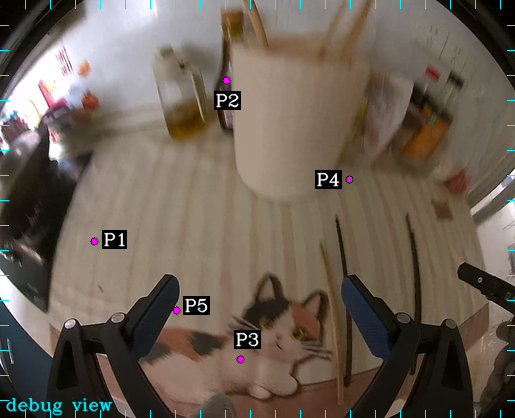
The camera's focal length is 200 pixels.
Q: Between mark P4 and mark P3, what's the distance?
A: About 31.6 centimeters.
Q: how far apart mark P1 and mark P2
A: About 34.6 centimeters.
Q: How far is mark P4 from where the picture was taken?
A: About 31.0 centimeters.
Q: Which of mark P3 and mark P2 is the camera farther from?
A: Mark P2.
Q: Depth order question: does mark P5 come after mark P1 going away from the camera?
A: No.
